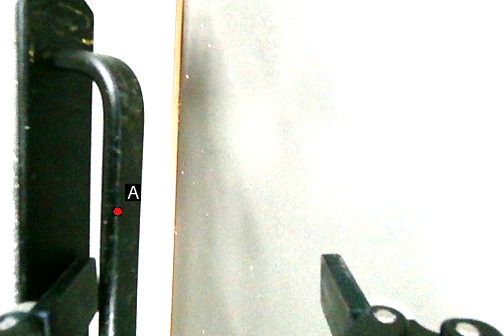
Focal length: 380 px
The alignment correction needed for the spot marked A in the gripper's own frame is 0.028 meters to the left and 0.041 meters up.
